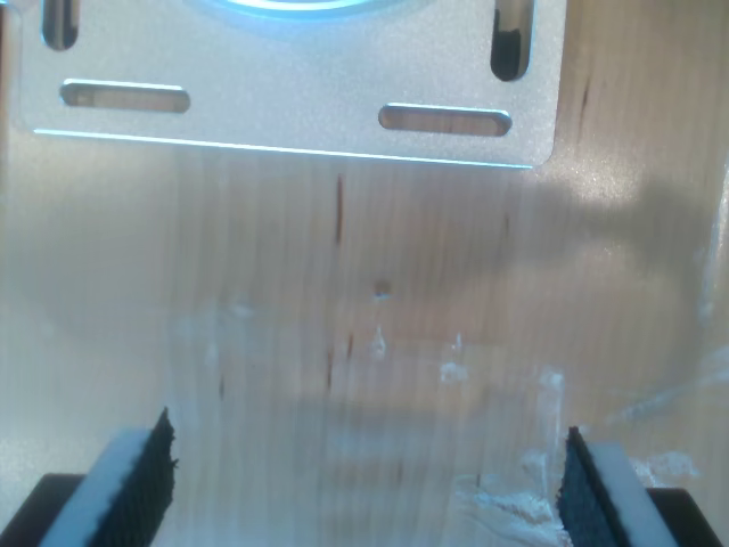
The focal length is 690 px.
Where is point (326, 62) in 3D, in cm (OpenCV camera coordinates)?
(-1.1, -5.0, 16.5)

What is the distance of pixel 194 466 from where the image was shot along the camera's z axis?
18.2cm

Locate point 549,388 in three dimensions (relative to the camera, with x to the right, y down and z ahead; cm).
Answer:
(4.5, 2.9, 17.6)

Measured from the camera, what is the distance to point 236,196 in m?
0.17

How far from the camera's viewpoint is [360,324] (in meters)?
0.18

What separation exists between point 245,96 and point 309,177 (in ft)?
0.08

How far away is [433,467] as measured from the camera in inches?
7.05

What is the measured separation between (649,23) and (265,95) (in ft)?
0.31

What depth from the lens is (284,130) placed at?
168 millimetres

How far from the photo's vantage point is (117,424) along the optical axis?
0.599 ft

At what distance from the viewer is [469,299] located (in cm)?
17.5

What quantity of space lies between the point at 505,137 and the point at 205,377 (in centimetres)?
9.7

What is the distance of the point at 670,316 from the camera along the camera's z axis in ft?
0.57

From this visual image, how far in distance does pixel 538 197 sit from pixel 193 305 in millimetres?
91

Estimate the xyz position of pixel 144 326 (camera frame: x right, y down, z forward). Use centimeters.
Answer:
(-5.9, 1.4, 18.0)

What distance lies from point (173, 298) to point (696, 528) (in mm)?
130

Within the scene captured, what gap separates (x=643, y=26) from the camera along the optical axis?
0.549ft

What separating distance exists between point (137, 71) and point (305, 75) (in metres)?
0.04
